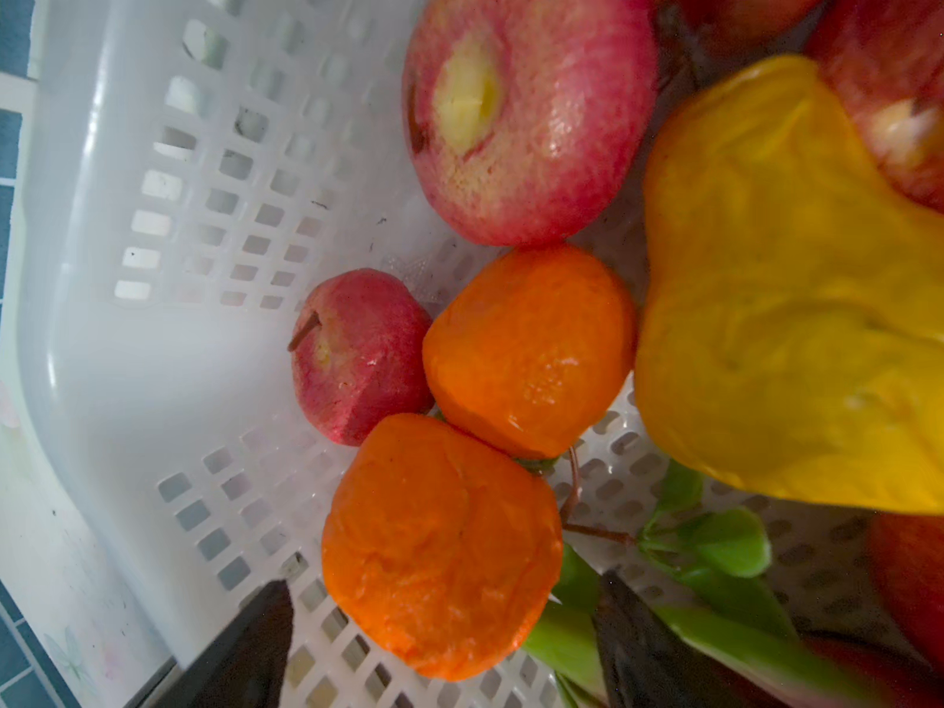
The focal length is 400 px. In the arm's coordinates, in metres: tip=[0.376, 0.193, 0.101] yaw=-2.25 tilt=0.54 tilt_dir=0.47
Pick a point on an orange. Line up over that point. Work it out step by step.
Orange: pixel (441, 537)
Spot straight below the gripper: (431, 596)
Offset right in the image ≈ 0.002 m
Offset up in the image ≈ 0.015 m
Image right, in the arm's axes = (cos(yaw), sin(yaw)) = (cos(-2.25), sin(-2.25)) = (-0.628, -0.778)
Image up, in the arm's axes = (-sin(yaw), cos(yaw)) = (0.778, -0.628)
Move = offset right × image right + offset up × image up = 0.002 × (-0.628, -0.778) + 0.015 × (0.778, -0.628) = (0.010, -0.011) m
Goal = tip + move = (0.376, 0.193) + (0.010, -0.011) = (0.386, 0.182) m
Length of the move = √(0.010² + (-0.011)²) = 0.015 m
Lined up already (within 0.02 m)? 0.015 < 0.02, so yes
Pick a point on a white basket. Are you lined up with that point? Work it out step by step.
White basket: pixel (221, 180)
Spot straight below the gripper: (431, 596)
Offset right in the image ≈ -0.062 m
Offset up in the image ≈ 0.090 m
Image right, in the arm's axes = (cos(yaw), sin(yaw)) = (cos(-2.25), sin(-2.25)) = (-0.628, -0.778)
Image up, in the arm's axes = (-sin(yaw), cos(yaw)) = (0.778, -0.628)
Move = offset right × image right + offset up × image up = -0.062 × (-0.628, -0.778) + 0.090 × (0.778, -0.628) = (0.109, -0.008) m
Goal = tip + move = (0.376, 0.193) + (0.109, -0.008) = (0.485, 0.185) m
Length of the move = √(0.109² + (-0.008)²) = 0.109 m
Lined up (within 0.02 m)? 0.109 ≥ 0.02, so no
